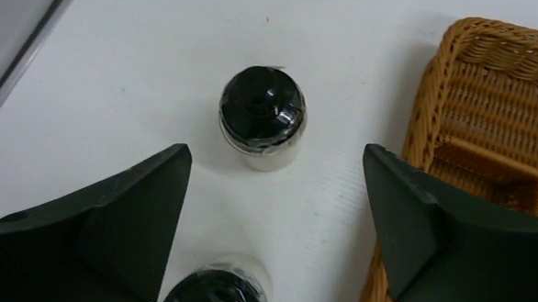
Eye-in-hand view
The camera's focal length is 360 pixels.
Teleop here — fingers closer to the wicker tray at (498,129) or the black-capped jar at (262,102)?
[A] the black-capped jar
[B] the wicker tray
A
